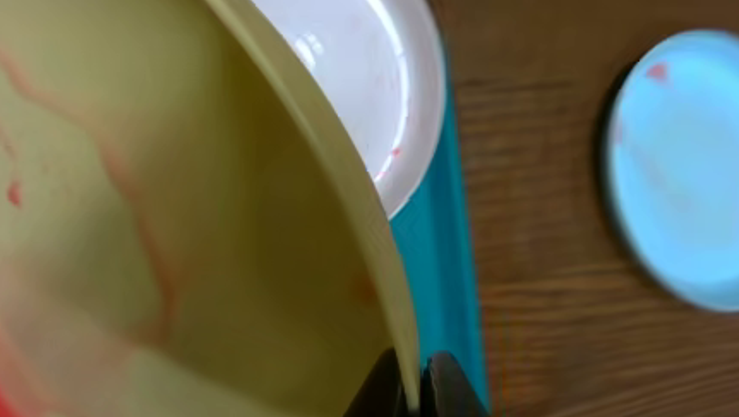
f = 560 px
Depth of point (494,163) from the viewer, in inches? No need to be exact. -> 13 in
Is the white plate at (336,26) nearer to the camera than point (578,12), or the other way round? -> the white plate at (336,26)
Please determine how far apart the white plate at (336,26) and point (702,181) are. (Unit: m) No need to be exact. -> 0.27 m
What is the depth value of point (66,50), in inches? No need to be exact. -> 4 in
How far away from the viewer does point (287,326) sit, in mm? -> 111 mm
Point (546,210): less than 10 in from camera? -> no
